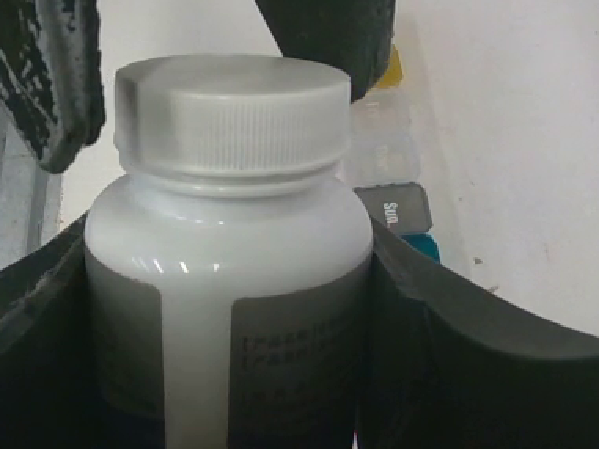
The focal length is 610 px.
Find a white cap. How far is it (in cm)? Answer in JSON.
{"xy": [198, 115], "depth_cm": 9.3}
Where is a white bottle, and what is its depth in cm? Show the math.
Position in the image: (227, 247)
Edges: (90, 284), (363, 284)
Apparent span = 363 - 90 = 273 px
Physical span ≈ 4.7 cm
Depth = focal length * physical span / apparent span = 610 * 4.7 / 273 = 10.5 cm
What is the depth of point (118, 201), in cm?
10.8
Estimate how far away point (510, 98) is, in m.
0.360
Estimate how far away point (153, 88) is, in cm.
9.7
